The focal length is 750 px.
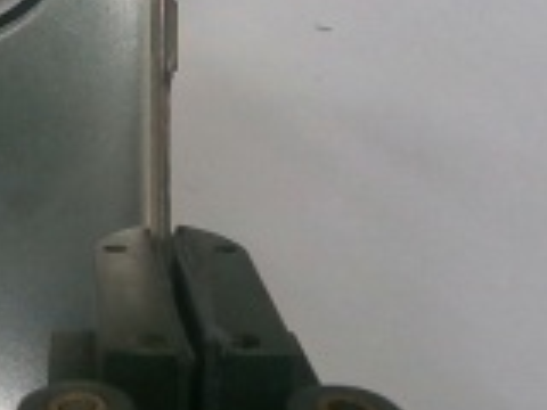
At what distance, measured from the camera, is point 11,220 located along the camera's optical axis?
0.386 ft

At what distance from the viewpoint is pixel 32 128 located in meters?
0.123

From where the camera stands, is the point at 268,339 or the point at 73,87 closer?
the point at 268,339

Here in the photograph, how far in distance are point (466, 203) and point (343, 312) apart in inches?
2.27

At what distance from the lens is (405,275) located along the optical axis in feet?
0.779

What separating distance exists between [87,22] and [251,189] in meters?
0.126

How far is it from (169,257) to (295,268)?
13.3cm

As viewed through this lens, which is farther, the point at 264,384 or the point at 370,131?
the point at 370,131

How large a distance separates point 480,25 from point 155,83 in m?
0.202

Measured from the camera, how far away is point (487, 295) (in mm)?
236

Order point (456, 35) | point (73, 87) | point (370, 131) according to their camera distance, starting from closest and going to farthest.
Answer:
1. point (73, 87)
2. point (370, 131)
3. point (456, 35)

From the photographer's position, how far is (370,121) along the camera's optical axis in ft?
0.896

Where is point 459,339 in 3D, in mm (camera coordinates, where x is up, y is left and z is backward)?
(-39, -51, -226)

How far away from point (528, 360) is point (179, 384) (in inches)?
6.65

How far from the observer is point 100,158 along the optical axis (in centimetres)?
12.4

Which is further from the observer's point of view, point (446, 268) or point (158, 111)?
point (446, 268)

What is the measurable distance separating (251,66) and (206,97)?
22 mm

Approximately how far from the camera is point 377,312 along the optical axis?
0.229 metres

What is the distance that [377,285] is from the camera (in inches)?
9.23

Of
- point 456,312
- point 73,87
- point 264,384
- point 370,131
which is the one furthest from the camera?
point 370,131

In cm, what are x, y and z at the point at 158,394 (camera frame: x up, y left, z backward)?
(-2.0, 1.2, -7.6)

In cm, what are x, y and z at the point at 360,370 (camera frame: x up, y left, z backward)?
(-4.7, -2.3, -21.7)

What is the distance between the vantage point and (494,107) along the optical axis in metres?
0.281
